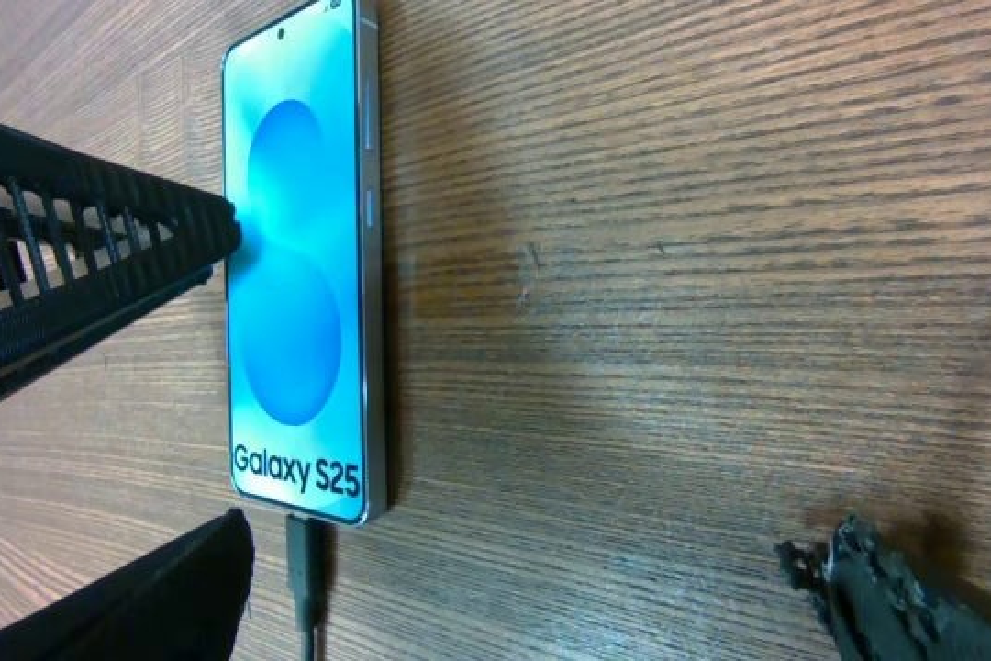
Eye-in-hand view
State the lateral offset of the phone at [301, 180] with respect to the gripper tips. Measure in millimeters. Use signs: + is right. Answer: -67
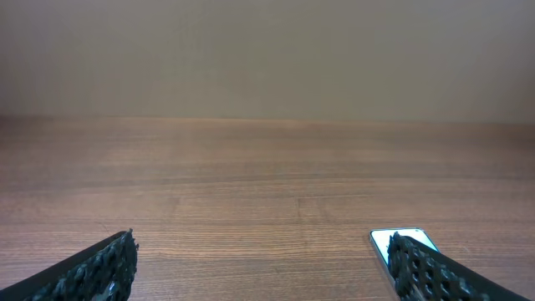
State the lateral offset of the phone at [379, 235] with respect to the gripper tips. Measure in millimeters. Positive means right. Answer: 135
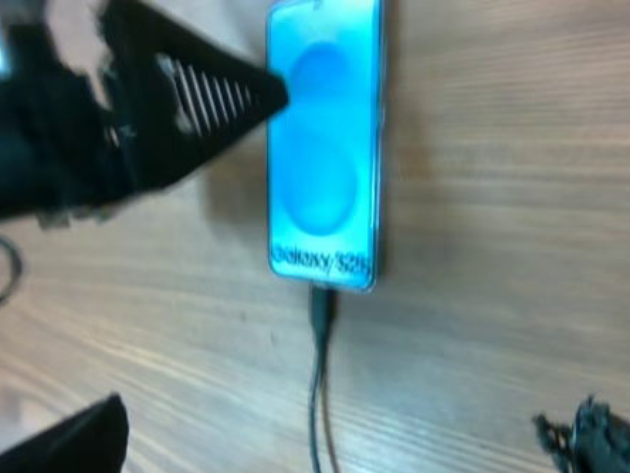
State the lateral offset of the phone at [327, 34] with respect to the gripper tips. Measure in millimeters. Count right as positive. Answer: -12
